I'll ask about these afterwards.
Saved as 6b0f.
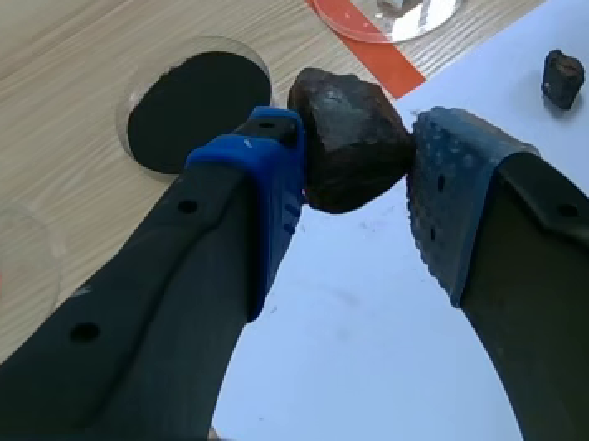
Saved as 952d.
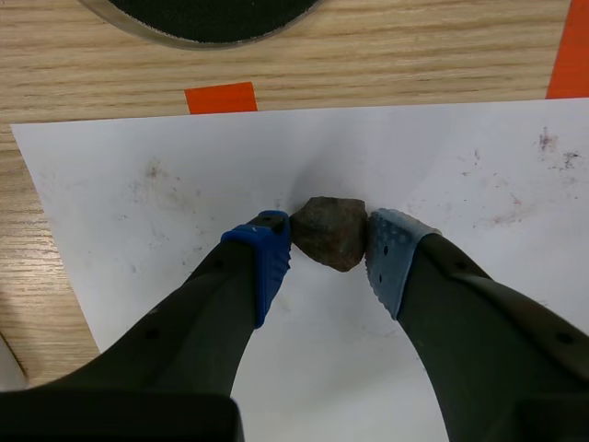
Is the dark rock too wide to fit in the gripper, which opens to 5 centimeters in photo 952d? No
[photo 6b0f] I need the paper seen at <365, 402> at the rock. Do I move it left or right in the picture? Right
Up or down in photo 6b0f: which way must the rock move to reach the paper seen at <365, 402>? Down
